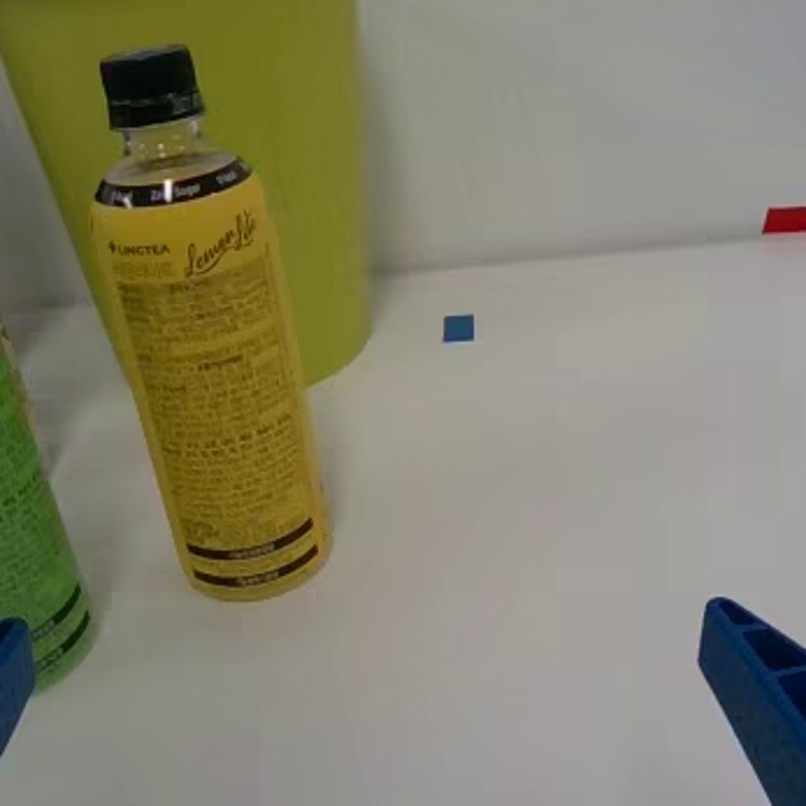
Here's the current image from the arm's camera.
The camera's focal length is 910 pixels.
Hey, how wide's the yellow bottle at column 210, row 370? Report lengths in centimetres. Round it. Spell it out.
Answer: Six centimetres.
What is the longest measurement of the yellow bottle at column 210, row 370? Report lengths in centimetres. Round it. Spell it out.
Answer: Twenty-one centimetres.
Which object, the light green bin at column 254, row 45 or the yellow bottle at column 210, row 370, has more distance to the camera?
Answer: The light green bin.
